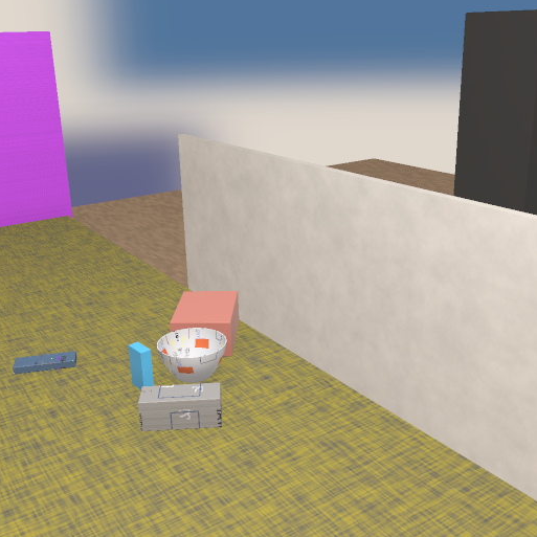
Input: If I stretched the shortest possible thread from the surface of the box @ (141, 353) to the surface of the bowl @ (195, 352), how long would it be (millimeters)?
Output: 17
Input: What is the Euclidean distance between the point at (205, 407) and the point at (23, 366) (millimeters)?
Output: 321
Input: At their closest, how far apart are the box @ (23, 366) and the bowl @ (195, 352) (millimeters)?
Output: 136
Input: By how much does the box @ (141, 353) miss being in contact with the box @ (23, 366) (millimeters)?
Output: 109
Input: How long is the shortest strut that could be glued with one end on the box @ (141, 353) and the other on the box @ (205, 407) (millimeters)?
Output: 56
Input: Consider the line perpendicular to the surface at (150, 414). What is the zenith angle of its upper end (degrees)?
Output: 90
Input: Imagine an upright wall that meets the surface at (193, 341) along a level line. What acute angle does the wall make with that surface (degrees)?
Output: 22
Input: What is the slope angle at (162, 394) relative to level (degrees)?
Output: 0
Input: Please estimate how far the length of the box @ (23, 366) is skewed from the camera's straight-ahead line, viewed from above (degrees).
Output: 78
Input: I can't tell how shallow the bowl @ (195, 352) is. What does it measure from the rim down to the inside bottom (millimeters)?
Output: 44
